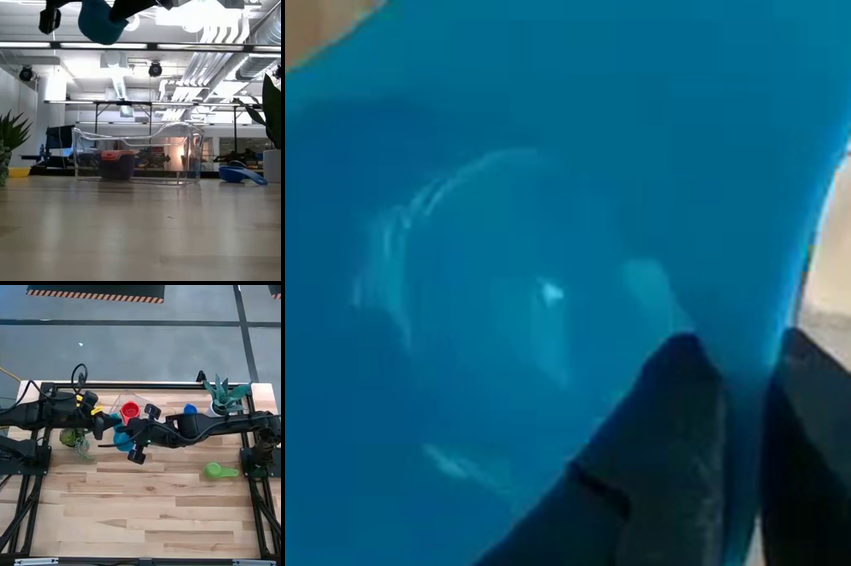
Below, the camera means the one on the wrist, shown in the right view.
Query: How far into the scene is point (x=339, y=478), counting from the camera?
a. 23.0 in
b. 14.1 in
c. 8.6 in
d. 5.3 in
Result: d
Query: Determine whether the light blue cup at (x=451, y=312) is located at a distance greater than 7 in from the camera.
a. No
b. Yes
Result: a
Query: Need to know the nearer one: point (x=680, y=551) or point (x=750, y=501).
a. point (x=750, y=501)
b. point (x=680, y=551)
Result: b
